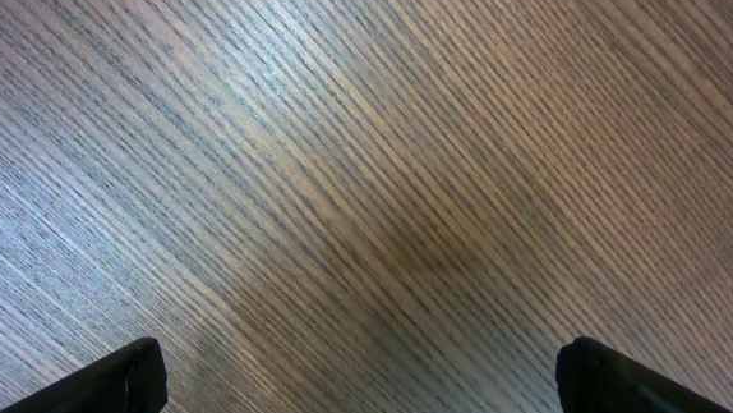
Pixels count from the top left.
Checking: how far is the surface at <14, 128> from my camera right now, in cm? A rough figure will do. 12 centimeters.
Checking: how far is the surface at <510, 393> from my camera right now, in cm? A rough figure will do. 13 centimeters.
Checking: how far is the surface at <722, 376> from my camera right now, in cm? A rough figure will do. 13 centimeters.
Checking: how far is the surface at <184, 235> from my camera right now, in cm? A rough figure will do. 12 centimeters.
Checking: how far is the surface at <360, 102> from my camera right now, in cm? A rough figure will do. 12 centimeters.
Checking: how far is the surface at <341, 408> from my camera right now, in cm? A rough figure will do. 12 centimeters.
What depth does the camera see the surface at <254, 322> at, in cm? A rough figure will do. 12 centimeters.
